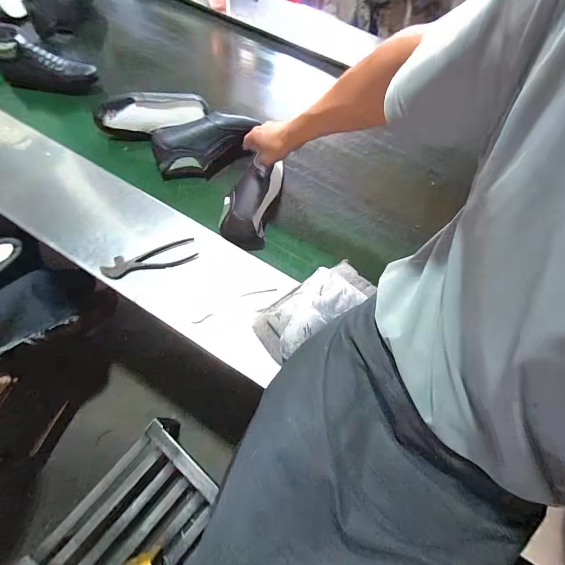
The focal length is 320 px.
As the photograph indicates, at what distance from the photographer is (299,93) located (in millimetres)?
1003

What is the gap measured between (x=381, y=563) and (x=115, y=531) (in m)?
0.820

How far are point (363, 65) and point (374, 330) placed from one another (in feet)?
1.149

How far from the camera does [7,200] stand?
75.7 cm

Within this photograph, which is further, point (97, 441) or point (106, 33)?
point (97, 441)

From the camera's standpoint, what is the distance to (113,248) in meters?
0.689

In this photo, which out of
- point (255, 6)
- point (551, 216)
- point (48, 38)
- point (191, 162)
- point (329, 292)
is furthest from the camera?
point (255, 6)

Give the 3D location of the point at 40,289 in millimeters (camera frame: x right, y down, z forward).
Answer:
(-662, 20, 864)

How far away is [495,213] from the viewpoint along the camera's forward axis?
243 mm

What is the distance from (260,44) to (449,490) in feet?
4.409

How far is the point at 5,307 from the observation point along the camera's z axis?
31.75 inches

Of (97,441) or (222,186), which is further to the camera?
(97,441)

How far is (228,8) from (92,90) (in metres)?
0.595

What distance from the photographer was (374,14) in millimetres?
1281

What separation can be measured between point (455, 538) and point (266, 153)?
0.653 m

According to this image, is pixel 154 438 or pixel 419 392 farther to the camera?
pixel 154 438

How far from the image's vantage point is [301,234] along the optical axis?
2.554ft

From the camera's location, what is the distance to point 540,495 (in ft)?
1.098

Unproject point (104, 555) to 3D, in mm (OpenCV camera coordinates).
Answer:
(-467, 719, 830)

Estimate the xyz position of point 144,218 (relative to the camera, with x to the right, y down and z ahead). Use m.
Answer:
(-0.313, -0.145, 0.715)

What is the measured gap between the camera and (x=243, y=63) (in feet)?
3.578

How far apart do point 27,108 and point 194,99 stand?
0.606 metres

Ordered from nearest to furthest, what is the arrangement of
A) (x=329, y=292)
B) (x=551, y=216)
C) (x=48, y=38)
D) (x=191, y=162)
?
(x=551, y=216), (x=329, y=292), (x=191, y=162), (x=48, y=38)
